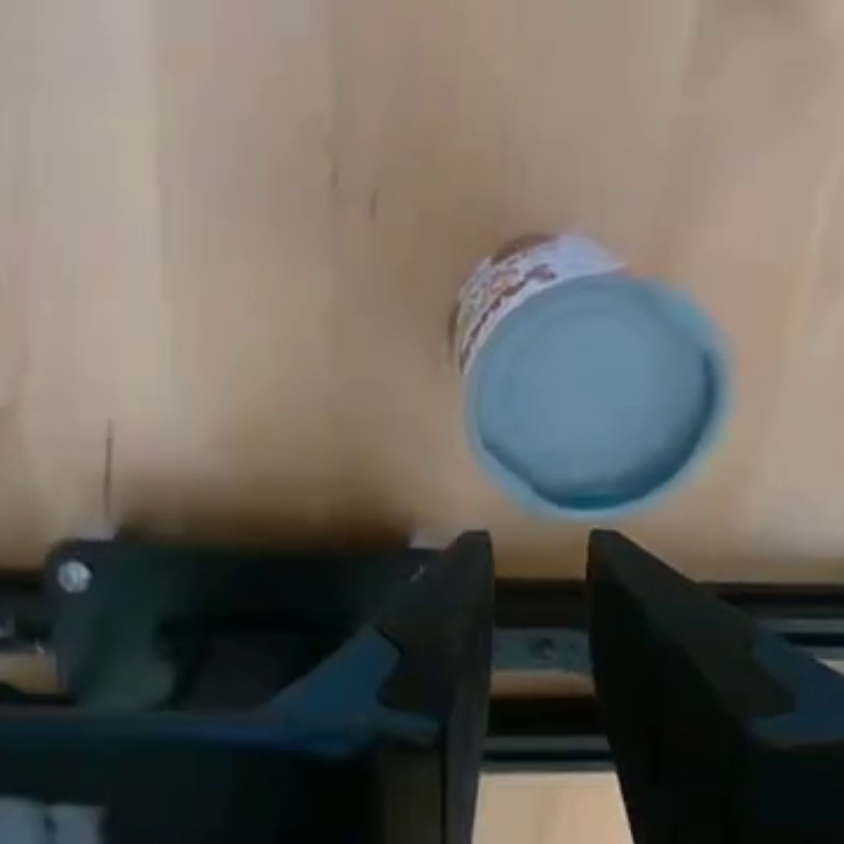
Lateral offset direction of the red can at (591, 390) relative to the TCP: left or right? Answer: Should be right.
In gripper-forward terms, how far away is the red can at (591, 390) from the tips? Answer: That'd be 80 millimeters.
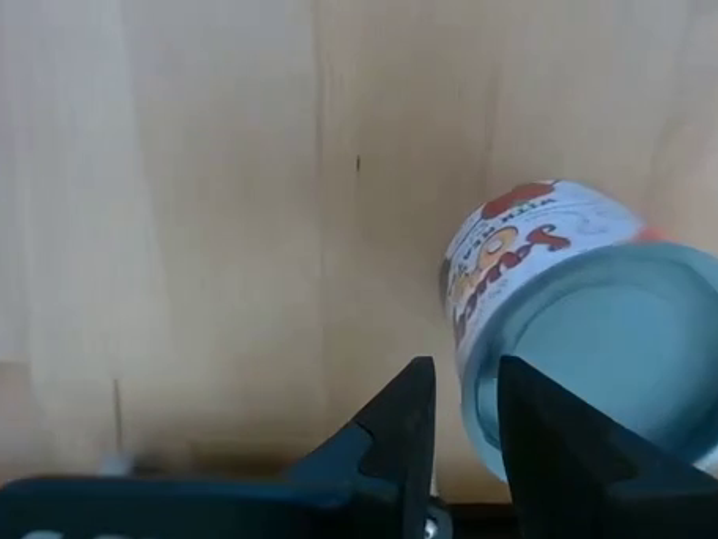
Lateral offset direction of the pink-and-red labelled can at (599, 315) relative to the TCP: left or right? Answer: Should be right.
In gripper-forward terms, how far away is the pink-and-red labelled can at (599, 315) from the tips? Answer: That'd be 8 millimeters.
